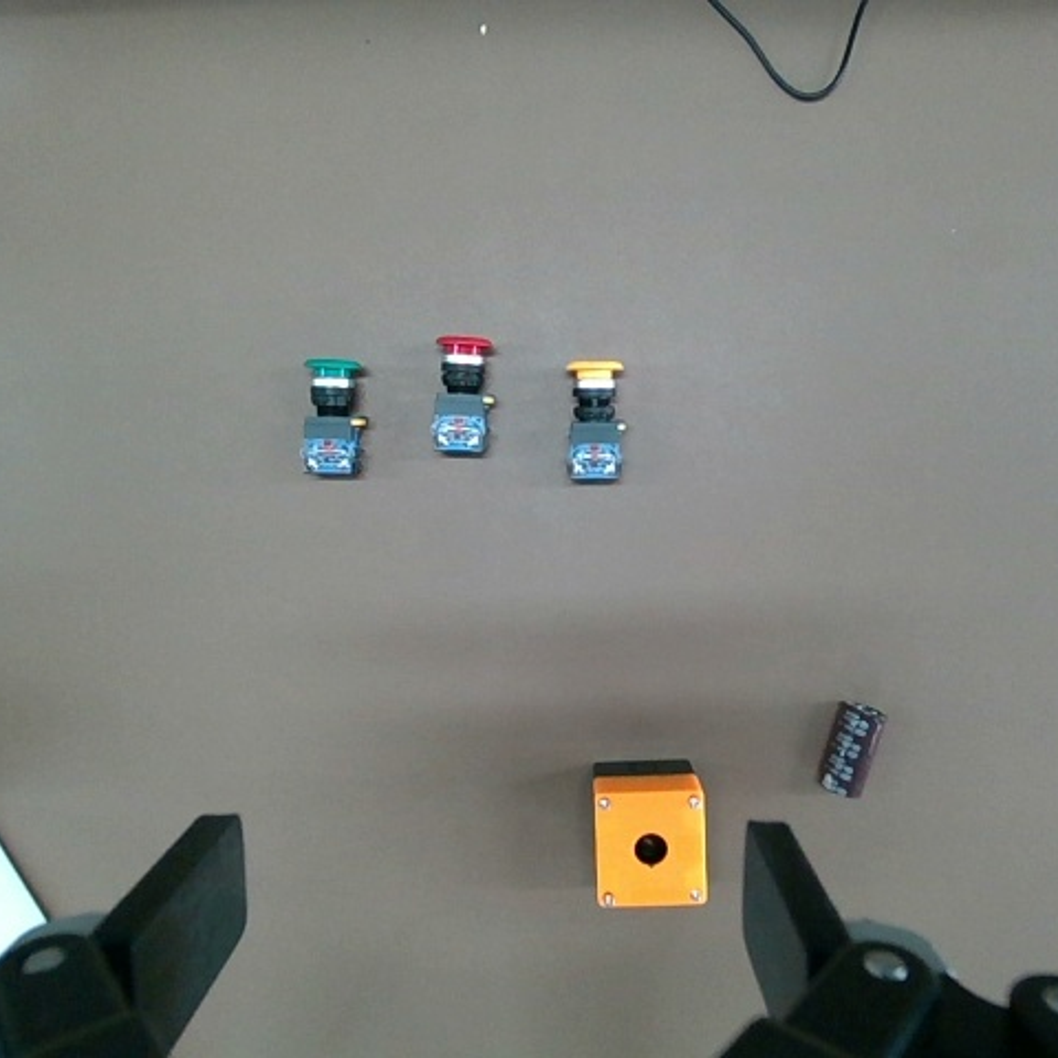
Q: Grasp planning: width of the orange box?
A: 7.1 centimetres.
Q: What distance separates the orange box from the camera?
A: 55.7 centimetres.
